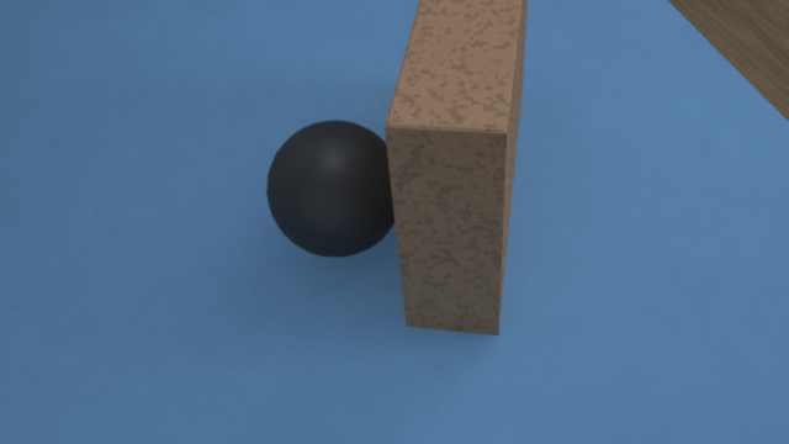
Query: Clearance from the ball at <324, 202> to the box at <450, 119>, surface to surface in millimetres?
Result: approx. 7 mm
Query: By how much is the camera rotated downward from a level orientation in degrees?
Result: approx. 47 degrees
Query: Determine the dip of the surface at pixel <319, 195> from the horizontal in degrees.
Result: approx. 50 degrees
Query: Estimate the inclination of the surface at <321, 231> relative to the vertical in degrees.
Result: approx. 9 degrees
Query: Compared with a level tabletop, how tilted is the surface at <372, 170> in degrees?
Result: approx. 48 degrees
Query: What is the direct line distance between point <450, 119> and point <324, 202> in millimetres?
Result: approx. 80 mm
